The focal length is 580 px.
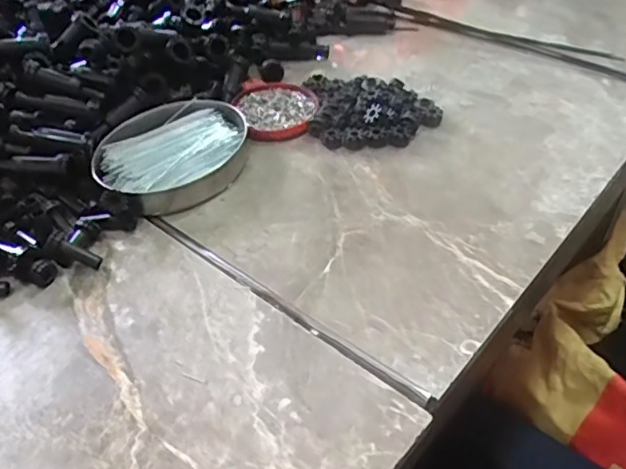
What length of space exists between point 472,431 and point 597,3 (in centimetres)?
51.0

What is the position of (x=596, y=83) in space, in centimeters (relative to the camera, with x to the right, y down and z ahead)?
(27.1, -14.4, 55.5)

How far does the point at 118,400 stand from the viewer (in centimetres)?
33.6

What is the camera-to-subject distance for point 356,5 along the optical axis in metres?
0.681

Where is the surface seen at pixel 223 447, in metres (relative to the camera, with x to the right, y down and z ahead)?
(-0.048, 0.114, 0.313)

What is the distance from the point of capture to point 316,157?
500mm

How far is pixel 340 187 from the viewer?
46.9cm

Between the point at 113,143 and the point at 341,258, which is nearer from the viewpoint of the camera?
the point at 341,258

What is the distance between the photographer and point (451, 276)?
39.6cm

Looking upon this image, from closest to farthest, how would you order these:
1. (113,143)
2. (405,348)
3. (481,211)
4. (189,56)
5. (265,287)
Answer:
(405,348) < (265,287) < (481,211) < (113,143) < (189,56)

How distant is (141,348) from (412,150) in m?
0.277

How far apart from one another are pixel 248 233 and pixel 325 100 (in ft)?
0.551

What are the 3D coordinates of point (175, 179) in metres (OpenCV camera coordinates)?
(-0.110, -0.044, 0.465)

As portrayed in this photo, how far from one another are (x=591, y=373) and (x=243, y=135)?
387 millimetres

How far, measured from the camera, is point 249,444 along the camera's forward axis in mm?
314

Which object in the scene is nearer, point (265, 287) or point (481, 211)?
point (265, 287)

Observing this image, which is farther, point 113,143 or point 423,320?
point 113,143

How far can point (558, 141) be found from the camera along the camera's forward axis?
0.493 meters

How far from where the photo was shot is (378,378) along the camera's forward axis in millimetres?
341

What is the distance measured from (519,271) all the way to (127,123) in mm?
339

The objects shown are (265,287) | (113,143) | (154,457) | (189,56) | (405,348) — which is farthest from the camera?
(189,56)

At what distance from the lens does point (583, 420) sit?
0.547 meters

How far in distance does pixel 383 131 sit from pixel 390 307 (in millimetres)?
185
